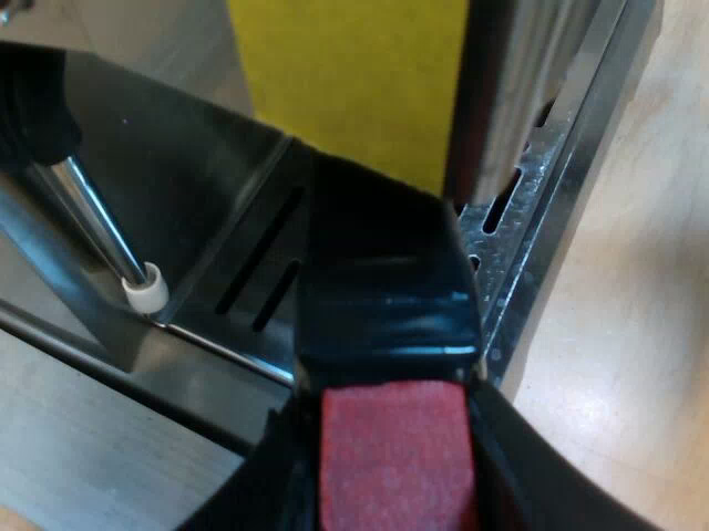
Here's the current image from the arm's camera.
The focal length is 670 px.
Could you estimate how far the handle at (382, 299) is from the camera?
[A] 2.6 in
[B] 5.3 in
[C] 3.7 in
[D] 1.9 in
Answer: C
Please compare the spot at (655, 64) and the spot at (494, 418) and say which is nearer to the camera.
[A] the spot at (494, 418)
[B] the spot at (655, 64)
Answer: A
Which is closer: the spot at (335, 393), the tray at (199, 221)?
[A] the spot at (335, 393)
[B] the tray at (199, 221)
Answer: A
